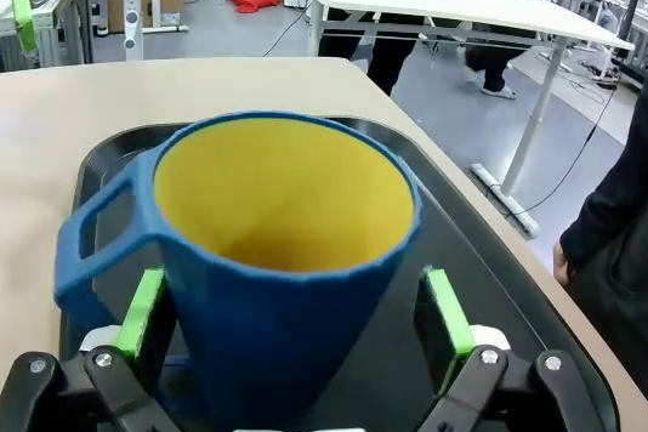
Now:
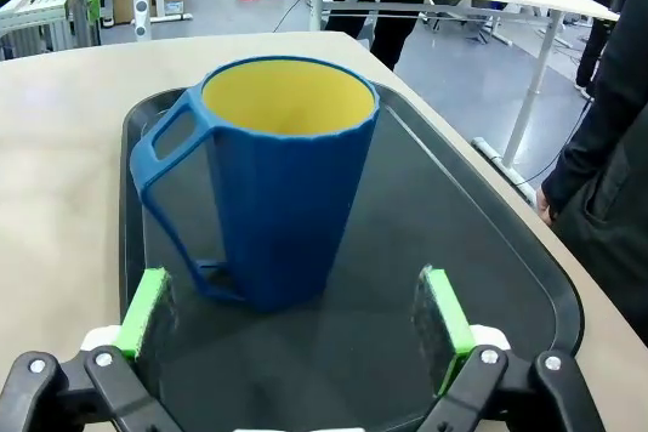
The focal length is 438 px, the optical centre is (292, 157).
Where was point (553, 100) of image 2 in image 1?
[555, 126]
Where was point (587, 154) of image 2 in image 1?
[615, 209]
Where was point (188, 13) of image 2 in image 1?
[184, 25]
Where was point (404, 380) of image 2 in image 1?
out of view
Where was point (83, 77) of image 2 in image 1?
[48, 103]
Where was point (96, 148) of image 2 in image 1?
[50, 197]
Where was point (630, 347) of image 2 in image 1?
out of view
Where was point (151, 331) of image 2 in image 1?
on the gripper
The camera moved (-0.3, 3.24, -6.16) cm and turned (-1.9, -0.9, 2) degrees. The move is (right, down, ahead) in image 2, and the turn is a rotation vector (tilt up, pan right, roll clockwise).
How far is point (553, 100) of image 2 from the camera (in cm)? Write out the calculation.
Same point in image 1: (555, 126)
Lens distortion: too large to triangulate
Estimated depth ~ 263.0 cm
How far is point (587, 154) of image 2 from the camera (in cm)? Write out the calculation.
Same point in image 1: (615, 209)
Lens distortion: too large to triangulate
Estimated depth ~ 40.2 cm
